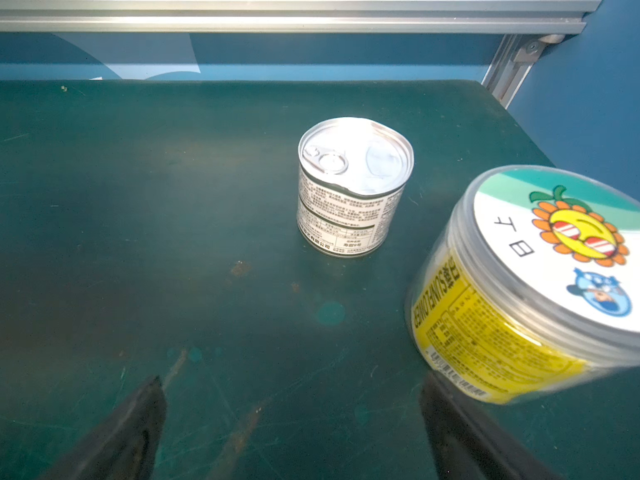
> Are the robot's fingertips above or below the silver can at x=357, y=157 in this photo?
below
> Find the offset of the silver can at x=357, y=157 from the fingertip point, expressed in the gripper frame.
4.7 cm right, 4.6 cm up, 13.3 cm forward
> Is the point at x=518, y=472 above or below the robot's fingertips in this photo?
below
